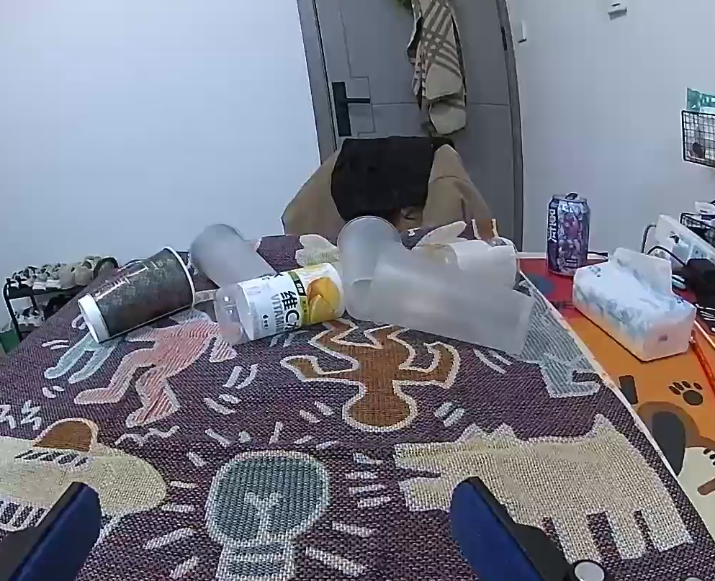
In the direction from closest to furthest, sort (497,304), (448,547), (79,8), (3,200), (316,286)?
(448,547)
(497,304)
(316,286)
(79,8)
(3,200)

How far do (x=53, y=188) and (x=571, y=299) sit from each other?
2198 mm

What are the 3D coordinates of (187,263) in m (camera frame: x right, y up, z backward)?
(-0.268, 0.047, -0.671)

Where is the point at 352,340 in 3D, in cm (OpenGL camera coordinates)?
(-0.5, -5.1, -44.5)

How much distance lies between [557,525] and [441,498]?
0.077m

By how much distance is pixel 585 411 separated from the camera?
313 mm

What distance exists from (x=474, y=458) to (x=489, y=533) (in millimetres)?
200

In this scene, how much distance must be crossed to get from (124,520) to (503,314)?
1.175ft

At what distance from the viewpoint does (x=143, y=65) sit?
1.619 meters

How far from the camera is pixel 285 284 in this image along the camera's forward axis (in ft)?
1.468

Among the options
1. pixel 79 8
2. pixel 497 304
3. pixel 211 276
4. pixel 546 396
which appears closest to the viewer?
pixel 546 396

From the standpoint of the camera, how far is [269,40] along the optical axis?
163.8 cm

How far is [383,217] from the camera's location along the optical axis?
115.4 cm

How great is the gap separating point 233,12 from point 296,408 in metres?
1.842

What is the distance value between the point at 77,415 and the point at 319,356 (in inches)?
9.44

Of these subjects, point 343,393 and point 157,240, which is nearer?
point 343,393

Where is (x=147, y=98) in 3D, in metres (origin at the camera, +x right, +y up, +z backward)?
(-0.875, 0.890, -1.675)

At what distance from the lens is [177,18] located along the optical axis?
5.114ft

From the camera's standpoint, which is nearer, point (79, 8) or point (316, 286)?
point (316, 286)

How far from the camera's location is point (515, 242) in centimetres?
199.0

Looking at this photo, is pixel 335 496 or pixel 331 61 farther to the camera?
pixel 331 61

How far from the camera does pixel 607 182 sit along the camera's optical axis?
1215 mm

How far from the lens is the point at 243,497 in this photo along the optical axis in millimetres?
254
